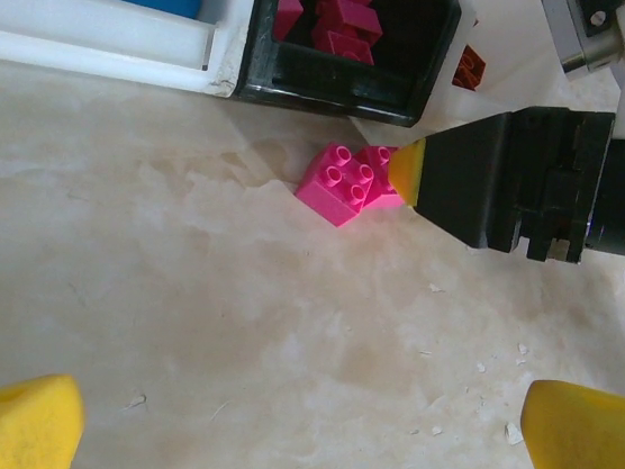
| how much farther pixel (355, 337) is than pixel (564, 195) | 1.9 inches. |
| pixel (47, 92) depth value | 7.3 inches. |
| dist pixel (47, 92) to pixel (355, 337) | 7.1 inches. |
| depth order pixel (32, 205) vs pixel (400, 384) - farther | Pixel (400, 384). |
| pixel (305, 409) depth (from camera) | 7.7 inches. |
| depth of pixel (385, 307) | 9.6 inches. |
